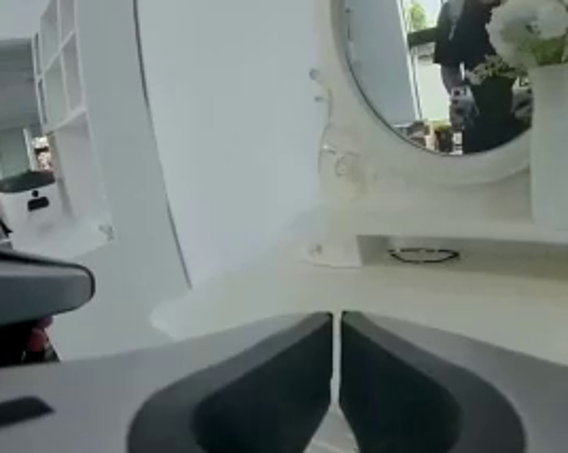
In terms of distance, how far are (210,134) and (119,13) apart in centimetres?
66.7

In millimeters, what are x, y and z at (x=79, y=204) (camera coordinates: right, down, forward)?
(-1093, -84, 1619)

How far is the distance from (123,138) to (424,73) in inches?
42.06

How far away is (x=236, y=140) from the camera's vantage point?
32.86 inches

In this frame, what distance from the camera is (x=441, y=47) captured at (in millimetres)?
433

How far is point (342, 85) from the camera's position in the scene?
0.568m

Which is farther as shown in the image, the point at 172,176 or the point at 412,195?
the point at 172,176

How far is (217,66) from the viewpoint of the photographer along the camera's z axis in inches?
31.32

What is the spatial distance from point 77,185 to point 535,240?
1.907 metres

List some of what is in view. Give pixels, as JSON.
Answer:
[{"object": "mirror", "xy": [448, 26]}]

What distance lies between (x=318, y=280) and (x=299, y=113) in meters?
0.352

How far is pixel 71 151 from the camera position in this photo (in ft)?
5.050

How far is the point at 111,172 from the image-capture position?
112.8 cm

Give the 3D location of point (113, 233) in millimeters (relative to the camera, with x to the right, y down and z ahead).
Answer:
(-643, 43, 1184)

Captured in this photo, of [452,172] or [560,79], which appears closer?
[560,79]

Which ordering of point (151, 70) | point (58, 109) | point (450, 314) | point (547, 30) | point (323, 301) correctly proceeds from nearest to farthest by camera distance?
point (547, 30)
point (450, 314)
point (323, 301)
point (151, 70)
point (58, 109)

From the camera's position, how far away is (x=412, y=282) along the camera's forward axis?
495 millimetres

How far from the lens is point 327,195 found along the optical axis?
0.672 meters
